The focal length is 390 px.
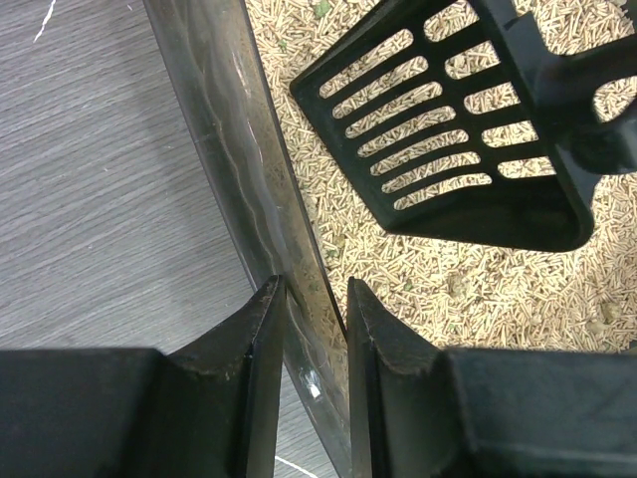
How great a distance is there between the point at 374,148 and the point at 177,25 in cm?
10.5

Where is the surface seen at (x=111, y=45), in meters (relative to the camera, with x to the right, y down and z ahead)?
(-0.108, -0.102, 0.202)

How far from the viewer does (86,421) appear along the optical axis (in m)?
0.031

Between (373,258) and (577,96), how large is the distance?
131 millimetres

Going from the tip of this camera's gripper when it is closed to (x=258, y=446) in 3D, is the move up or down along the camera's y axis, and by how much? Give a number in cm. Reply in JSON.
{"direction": "down", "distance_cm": 2.5}

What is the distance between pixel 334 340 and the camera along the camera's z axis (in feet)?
0.462

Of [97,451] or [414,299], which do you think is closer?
[97,451]

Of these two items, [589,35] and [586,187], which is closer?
[586,187]

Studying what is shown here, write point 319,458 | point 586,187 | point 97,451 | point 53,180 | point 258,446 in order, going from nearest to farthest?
point 97,451 < point 258,446 < point 586,187 < point 53,180 < point 319,458

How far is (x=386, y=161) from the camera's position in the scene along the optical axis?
0.196 m

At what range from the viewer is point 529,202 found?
142 mm

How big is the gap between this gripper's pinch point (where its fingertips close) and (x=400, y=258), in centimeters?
8.1

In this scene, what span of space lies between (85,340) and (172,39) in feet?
0.556

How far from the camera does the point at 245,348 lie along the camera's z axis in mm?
80

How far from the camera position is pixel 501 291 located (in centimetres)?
22.5

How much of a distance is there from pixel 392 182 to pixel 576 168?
9.8 cm

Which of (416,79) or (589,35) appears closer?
(416,79)

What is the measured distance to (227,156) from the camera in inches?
5.18

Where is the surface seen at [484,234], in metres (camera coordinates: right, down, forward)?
(0.065, -0.002, 0.152)

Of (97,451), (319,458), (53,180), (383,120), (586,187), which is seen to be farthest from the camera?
(319,458)

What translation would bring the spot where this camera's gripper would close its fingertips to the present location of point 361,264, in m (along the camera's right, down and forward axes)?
(0.026, -0.004, 0.063)

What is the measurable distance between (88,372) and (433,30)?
229 millimetres

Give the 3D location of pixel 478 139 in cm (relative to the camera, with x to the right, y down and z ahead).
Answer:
(6.2, -3.9, 15.0)

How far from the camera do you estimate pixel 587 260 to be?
0.232 metres

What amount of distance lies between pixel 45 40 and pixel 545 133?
235 millimetres

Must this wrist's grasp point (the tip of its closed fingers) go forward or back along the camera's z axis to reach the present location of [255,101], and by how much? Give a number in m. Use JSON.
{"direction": "back", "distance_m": 0.030}

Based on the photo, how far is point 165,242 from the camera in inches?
8.43
